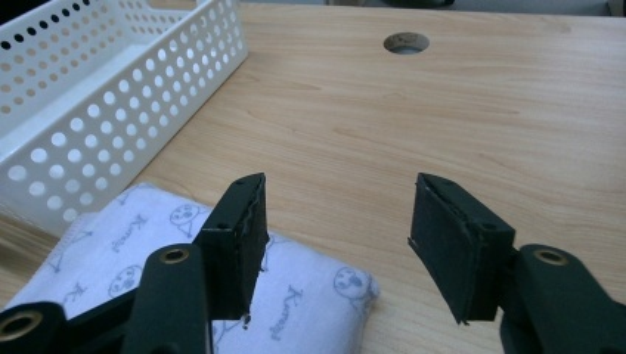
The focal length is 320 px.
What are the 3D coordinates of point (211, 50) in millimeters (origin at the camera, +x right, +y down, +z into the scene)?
(-101, -126, 321)

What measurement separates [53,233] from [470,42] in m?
0.413

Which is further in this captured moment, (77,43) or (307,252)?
(77,43)

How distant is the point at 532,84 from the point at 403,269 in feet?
0.711

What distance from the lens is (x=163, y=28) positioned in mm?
403

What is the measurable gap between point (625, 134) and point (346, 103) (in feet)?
0.693

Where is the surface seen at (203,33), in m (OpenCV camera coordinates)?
(-0.102, -0.134, 0.297)

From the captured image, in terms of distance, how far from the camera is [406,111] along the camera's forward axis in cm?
28.2

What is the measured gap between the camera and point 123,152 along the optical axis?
25.1 cm

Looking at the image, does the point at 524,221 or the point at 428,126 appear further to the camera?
the point at 428,126

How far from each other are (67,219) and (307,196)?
0.556ft

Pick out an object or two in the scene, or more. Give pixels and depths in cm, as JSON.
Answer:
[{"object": "basket", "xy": [111, 111], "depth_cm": 23.2}]

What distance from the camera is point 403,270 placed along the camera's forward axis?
19.0cm

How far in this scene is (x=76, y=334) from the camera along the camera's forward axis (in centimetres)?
5.8

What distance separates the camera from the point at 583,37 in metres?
0.318

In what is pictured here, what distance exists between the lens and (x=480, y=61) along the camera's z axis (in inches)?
12.42

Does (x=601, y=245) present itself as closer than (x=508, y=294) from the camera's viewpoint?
No

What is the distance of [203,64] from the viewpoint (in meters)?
0.308
